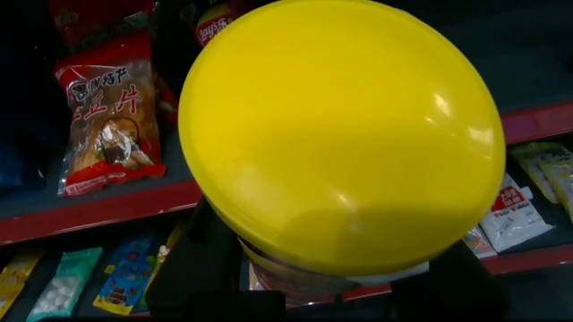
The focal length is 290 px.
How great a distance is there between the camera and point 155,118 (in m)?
0.49

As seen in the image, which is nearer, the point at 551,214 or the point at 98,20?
the point at 98,20

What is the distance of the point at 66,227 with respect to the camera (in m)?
0.47

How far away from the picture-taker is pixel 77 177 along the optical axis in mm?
467

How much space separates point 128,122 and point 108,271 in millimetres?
674

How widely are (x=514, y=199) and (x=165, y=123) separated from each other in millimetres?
802

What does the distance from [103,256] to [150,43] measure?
0.81m

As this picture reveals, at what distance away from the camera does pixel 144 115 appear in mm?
470

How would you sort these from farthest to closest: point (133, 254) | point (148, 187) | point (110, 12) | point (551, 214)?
point (133, 254) > point (551, 214) > point (110, 12) > point (148, 187)

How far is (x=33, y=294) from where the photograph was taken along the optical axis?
1015 millimetres

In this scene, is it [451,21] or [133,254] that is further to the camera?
[133,254]

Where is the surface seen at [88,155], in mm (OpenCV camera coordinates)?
(-314, -18, 462)

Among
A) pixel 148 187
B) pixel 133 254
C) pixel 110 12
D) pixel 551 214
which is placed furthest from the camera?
pixel 133 254

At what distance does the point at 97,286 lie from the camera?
0.93m

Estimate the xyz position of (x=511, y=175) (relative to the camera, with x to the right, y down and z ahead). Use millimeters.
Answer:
(557, 23, 728)

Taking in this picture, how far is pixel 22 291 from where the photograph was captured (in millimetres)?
1038

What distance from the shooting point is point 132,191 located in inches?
17.53

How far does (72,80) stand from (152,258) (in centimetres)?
55.4

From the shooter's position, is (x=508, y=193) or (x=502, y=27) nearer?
(x=502, y=27)

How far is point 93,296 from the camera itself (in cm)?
90.6

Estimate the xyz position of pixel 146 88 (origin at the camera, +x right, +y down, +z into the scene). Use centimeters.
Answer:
(-23.4, -12.9, 48.6)

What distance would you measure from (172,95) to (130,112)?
0.13 metres

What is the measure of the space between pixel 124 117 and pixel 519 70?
60.4 centimetres
